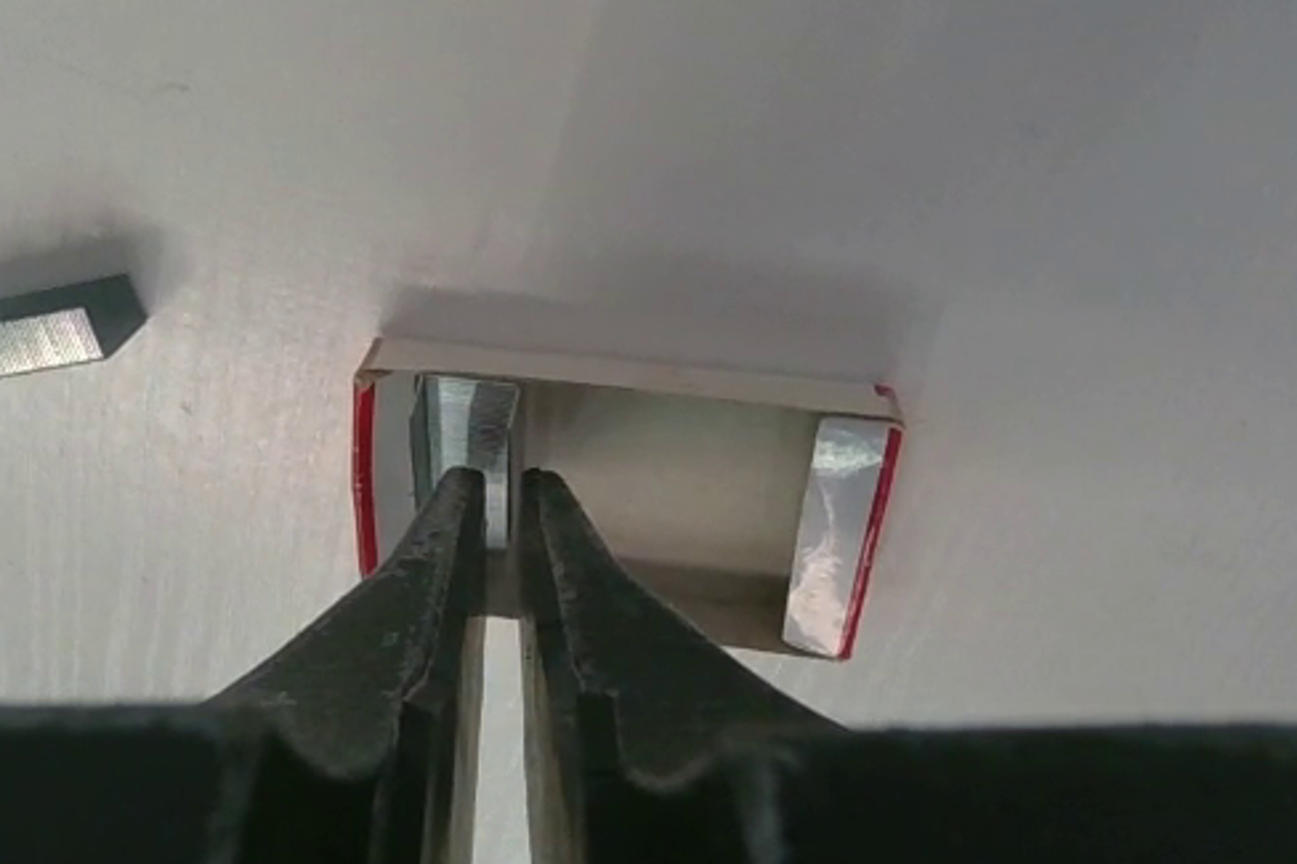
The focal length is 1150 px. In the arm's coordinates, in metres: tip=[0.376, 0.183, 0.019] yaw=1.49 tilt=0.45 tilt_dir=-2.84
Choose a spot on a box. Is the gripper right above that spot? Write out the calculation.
Box: at (724, 469)
Going straight down, the gripper lands at: (511, 448)
Gap right in the image ≈ 0.028 m
Gap up in the image ≈ 0.000 m
Image right, in the arm's axes = (cos(yaw), sin(yaw)) = (cos(1.49), sin(1.49)) = (0.081, 0.997)
Image up, in the arm's axes = (-sin(yaw), cos(yaw)) = (-0.997, 0.081)
Move = gap right * image right + gap up * image up = 0.028 * (0.081, 0.997) + 0.000 * (-0.997, 0.081) = (0.002, 0.028) m
Target = tip + move = (0.376, 0.183) + (0.002, 0.028) = (0.378, 0.211) m
Length of the move = sqrt(0.002^2 + 0.028^2) = 0.028 m
Lined up (within 0.02 m)? 0.028 >= 0.02, so no
